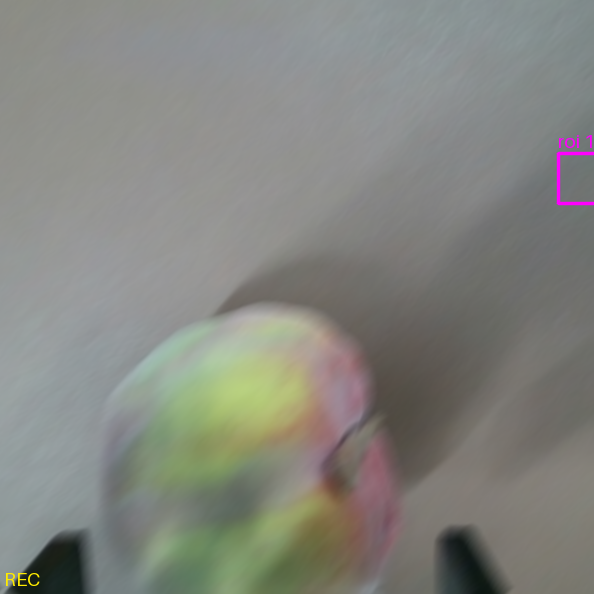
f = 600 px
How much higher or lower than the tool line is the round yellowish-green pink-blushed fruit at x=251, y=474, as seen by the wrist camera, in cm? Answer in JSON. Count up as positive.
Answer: {"up_cm": 3.9}
